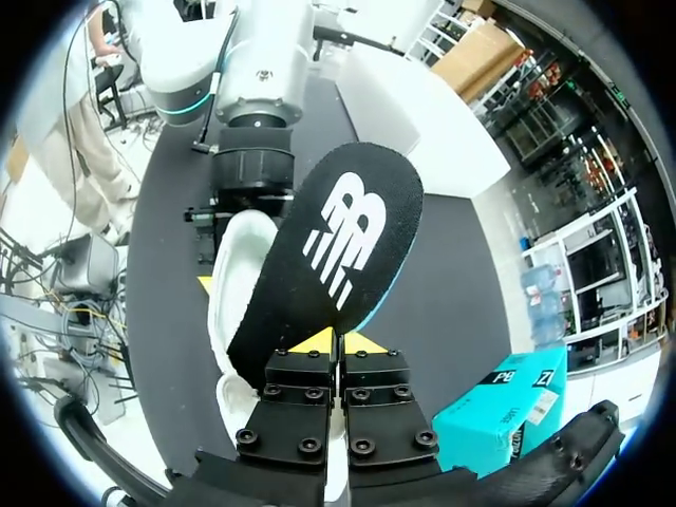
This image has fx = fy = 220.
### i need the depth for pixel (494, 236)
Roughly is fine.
About 74 in from the camera.

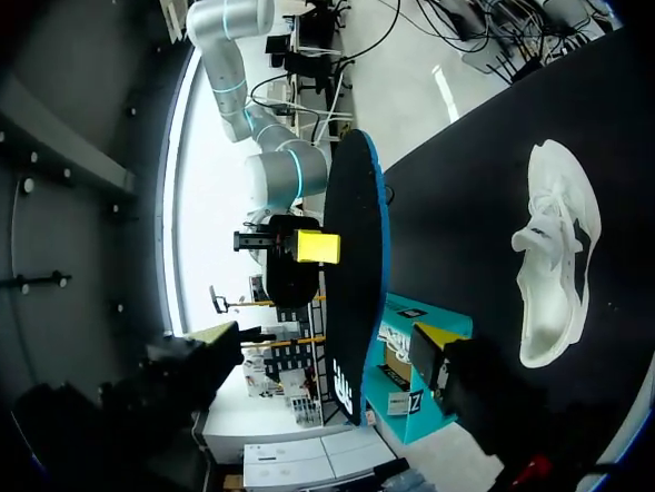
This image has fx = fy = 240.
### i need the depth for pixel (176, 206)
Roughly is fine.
About 111 in from the camera.

